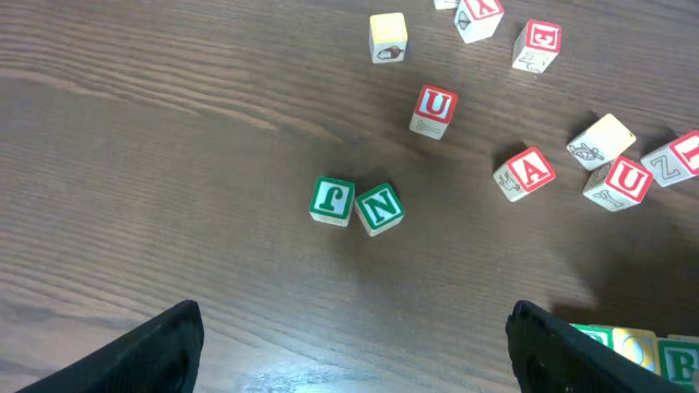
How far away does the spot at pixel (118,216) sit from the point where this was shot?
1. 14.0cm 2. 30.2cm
2.
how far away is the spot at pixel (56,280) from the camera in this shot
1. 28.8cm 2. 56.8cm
1.
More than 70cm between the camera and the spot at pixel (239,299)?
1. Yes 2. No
2.
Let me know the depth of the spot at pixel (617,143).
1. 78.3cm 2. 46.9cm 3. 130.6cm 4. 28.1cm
4.
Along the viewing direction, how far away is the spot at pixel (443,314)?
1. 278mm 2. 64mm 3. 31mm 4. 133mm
1.
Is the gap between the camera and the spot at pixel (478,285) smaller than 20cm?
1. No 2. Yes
1.
